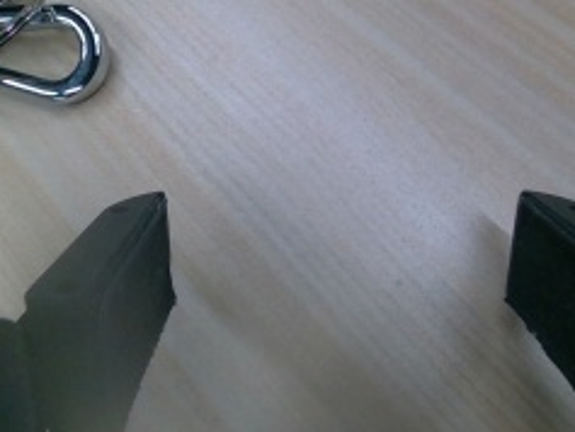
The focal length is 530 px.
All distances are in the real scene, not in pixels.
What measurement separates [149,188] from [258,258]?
31 millimetres

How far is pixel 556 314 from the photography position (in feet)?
0.263

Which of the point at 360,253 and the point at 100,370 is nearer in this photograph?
the point at 100,370

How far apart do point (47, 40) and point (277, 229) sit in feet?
0.256

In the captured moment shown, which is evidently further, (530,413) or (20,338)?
(530,413)

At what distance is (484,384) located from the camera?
0.108 meters

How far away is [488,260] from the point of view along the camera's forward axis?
0.113m

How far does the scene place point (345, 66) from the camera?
124 mm

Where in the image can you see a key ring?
(13, 49)

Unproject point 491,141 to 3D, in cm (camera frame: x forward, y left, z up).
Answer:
(11.7, -4.6, 1.7)

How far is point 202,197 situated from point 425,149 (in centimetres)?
5.2

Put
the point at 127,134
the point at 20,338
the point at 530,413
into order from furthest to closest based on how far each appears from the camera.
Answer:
the point at 127,134 > the point at 530,413 > the point at 20,338

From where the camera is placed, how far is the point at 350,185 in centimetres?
11.9

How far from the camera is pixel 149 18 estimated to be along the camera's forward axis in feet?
0.433

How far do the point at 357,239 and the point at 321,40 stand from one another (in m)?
0.049

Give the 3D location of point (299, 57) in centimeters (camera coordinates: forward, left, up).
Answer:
(12.6, -0.3, 3.8)

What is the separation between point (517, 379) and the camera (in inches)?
4.23

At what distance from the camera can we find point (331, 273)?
11.5cm
